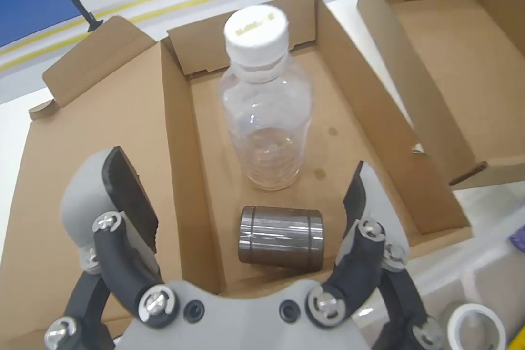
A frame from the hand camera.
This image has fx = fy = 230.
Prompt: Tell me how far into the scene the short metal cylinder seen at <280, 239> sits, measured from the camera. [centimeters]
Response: Looks like 19 centimeters.

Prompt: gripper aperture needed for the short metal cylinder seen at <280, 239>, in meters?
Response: I'd put it at 0.05 meters.

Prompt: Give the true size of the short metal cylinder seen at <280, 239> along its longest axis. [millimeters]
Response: Looks like 69 millimeters.

